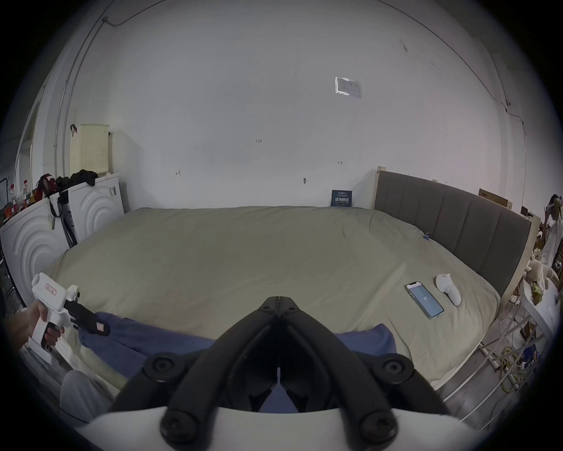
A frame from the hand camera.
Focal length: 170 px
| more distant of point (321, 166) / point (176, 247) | point (321, 166) |
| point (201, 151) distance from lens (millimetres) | 1047 |
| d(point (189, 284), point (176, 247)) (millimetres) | 253 |
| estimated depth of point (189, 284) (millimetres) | 396 |
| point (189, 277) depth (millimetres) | 421 |
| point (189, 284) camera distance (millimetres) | 396 |
